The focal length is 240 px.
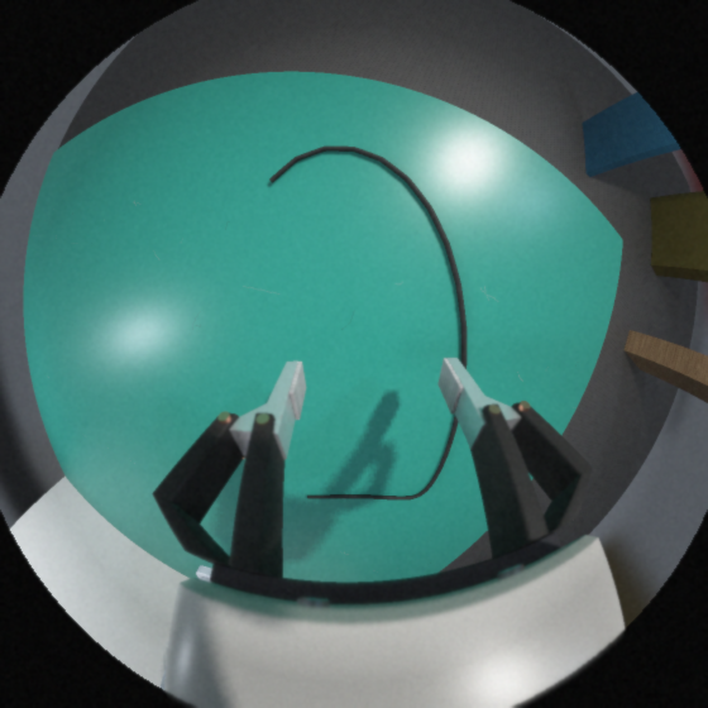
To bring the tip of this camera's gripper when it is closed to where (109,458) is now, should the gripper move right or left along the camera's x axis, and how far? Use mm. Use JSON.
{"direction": "left", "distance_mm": 373}

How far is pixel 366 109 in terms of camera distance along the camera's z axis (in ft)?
0.340

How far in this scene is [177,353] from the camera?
5.96 inches

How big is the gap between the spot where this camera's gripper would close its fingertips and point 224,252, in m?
0.123

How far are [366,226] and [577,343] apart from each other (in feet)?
0.638

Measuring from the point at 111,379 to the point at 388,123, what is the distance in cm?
33.9

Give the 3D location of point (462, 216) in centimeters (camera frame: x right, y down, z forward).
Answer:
(6.8, -8.6, 12.4)

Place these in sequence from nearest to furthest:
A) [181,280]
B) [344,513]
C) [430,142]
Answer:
[430,142], [181,280], [344,513]

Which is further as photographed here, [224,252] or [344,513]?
[344,513]

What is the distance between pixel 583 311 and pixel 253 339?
10.26 inches

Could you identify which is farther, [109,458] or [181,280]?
[109,458]

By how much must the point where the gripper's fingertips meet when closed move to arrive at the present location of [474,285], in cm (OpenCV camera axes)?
(6.7, -5.3, 2.3)

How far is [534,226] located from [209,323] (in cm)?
24.1

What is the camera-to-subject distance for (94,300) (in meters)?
0.140

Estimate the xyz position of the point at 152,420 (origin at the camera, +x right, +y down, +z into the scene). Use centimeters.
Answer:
(-19.7, 6.5, 17.0)

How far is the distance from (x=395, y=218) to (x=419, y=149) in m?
0.056

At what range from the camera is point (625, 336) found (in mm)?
893

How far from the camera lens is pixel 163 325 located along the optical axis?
0.146 metres

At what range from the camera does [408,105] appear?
0.101 m

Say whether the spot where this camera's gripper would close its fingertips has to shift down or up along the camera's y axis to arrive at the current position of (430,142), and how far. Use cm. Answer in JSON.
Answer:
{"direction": "up", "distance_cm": 15.0}

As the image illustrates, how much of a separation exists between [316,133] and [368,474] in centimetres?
25.2

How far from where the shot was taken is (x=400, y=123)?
0.106m

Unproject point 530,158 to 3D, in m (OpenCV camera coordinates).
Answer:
(0.137, -0.151, 0.105)

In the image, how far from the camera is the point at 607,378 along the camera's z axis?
97.4 centimetres

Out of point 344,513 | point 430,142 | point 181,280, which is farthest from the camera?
point 344,513

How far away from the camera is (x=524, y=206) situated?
4.64 inches
